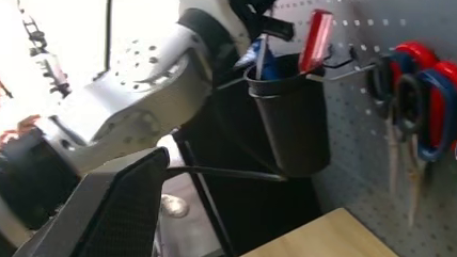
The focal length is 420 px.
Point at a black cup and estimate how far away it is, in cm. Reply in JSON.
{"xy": [294, 93], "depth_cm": 39.8}
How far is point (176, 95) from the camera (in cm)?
28.0
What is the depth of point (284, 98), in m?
0.40
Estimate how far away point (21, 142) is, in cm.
25.7
